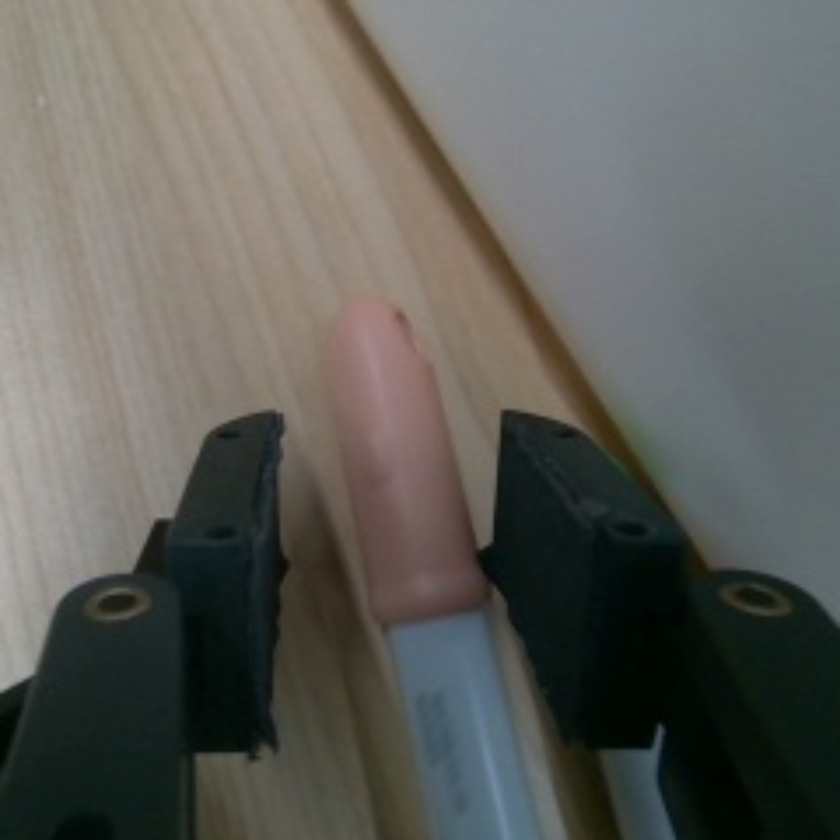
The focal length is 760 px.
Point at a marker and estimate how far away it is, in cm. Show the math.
Pixel: (425, 582)
Opposite edges: (369, 587), (474, 561)
Size in pixels = sqrt((474 - 369)^2 + (587 - 561)^2) = 108 px
Real size: about 1.3 cm
Depth = focal length * real size / size in pixels = 760 * 1.3 / 108 = 9.1 cm
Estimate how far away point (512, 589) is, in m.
0.090
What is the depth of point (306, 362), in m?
0.123
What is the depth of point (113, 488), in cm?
11.4
